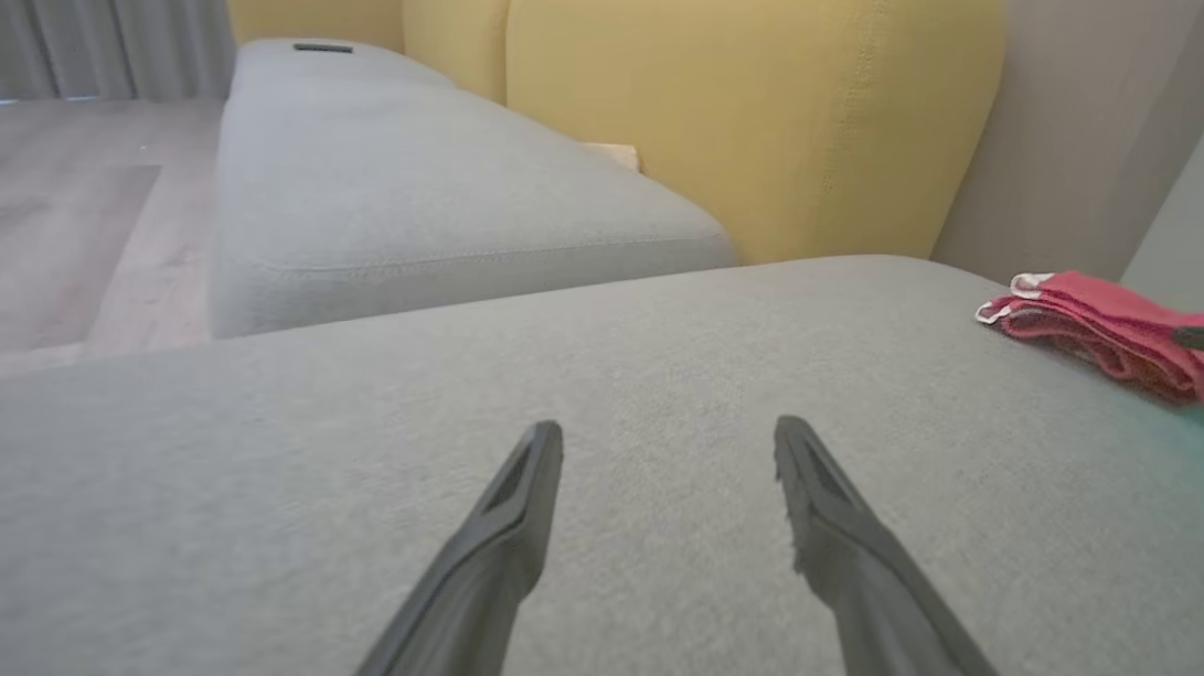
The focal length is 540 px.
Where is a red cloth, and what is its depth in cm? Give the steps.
Location: (1075, 311)
Edge pixels: (1109, 375), (1140, 296)
Span in the image = √((1140 − 1109)² + (375 − 296)²) = 85 px
Real span ≈ 5.7 cm
Depth = focal length × real span / span in the image = 540 × 5.7 / 85 = 36.2 cm
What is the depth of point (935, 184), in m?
0.73
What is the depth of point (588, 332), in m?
0.31
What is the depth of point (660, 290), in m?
0.39
